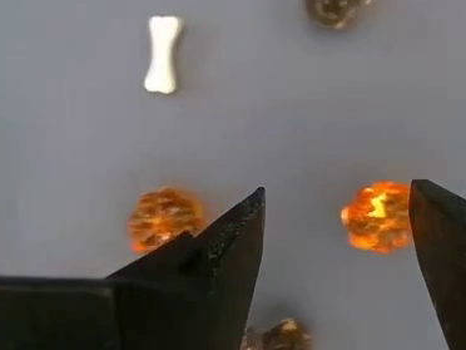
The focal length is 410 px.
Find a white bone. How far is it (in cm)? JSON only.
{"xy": [165, 25], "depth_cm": 13.0}
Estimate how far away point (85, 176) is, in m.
0.13
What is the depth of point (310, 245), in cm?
13.2
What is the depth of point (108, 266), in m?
0.13
